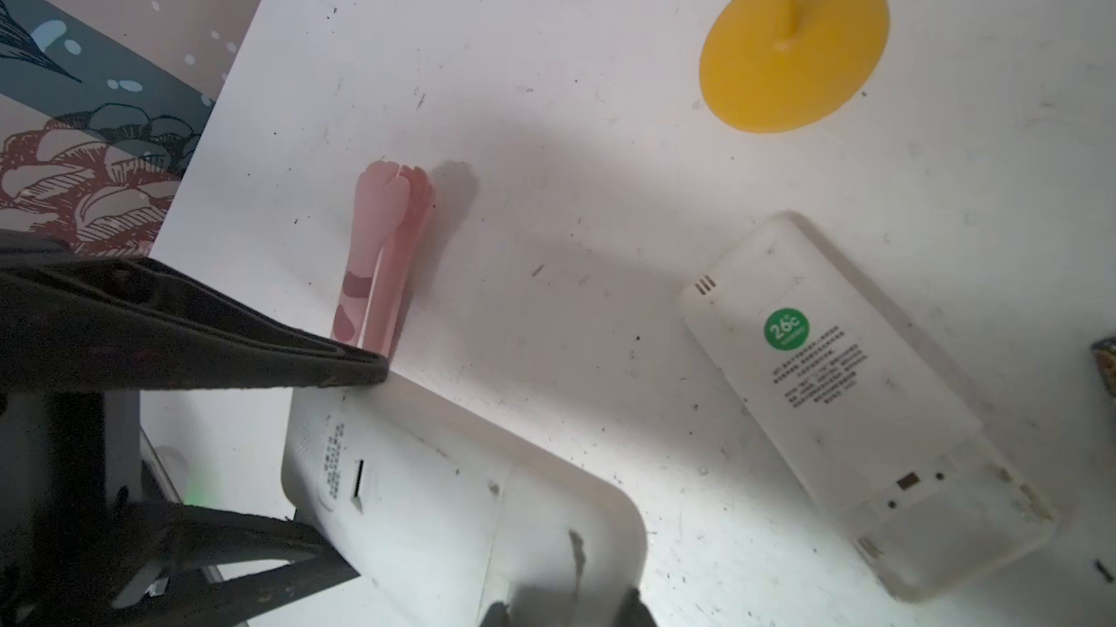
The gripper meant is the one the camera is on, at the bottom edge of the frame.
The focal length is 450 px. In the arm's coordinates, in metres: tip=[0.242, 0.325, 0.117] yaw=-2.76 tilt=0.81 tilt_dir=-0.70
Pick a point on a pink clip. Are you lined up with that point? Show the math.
Pink clip: pixel (385, 253)
Spot straight below the gripper: (563, 624)
Error right in the picture ~ -0.147 m
Error up in the picture ~ 0.144 m
Picture right, in the arm's axes = (cos(yaw), sin(yaw)) = (cos(-2.76), sin(-2.76)) = (-0.928, -0.372)
Picture up, in the arm's axes = (-sin(yaw), cos(yaw)) = (0.372, -0.928)
Move = error right * picture right + error up * picture up = -0.147 * (-0.928, -0.372) + 0.144 * (0.372, -0.928) = (0.190, -0.079) m
Goal = tip + move = (0.242, 0.325) + (0.190, -0.079) = (0.432, 0.246) m
Length of the move = sqrt(0.190**2 + (-0.079)**2) = 0.206 m
Lined up (within 0.02 m)? 0.206 >= 0.02, so no
